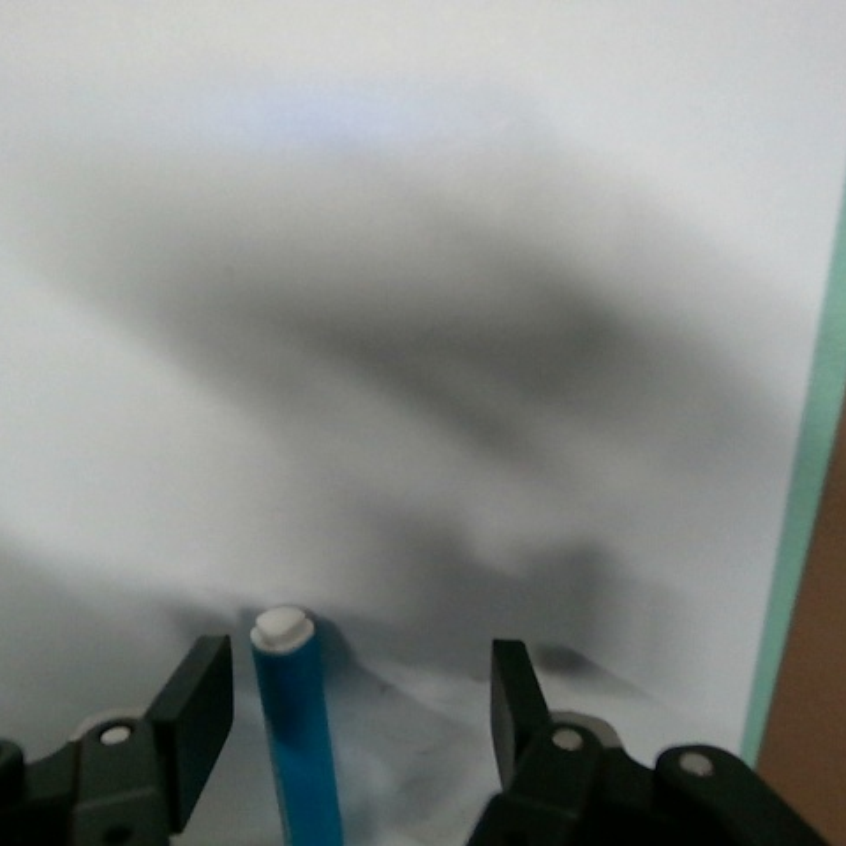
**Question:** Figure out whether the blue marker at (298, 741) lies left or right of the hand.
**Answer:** Left.

